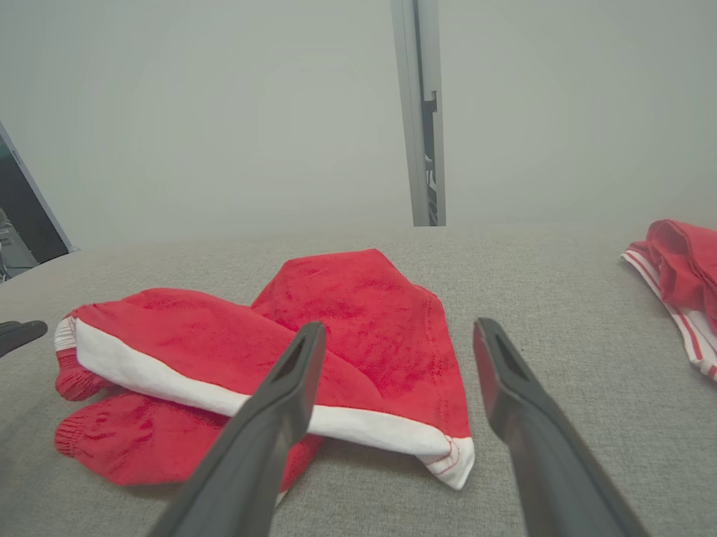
### How much farther from the viewer is the garment near 214,336 than the surface at 300,470? A rough figure will do.
5 cm

### How much farther from the viewer is the surface at 442,100 than the surface at 317,283? A rough figure will do.
38 cm

### How much farther from the viewer is the surface at 260,90 than the surface at 461,490? A rough figure will do.
53 cm

### How much farther from the viewer is the surface at 656,43 than the surface at 365,309? A rough figure will do.
26 cm

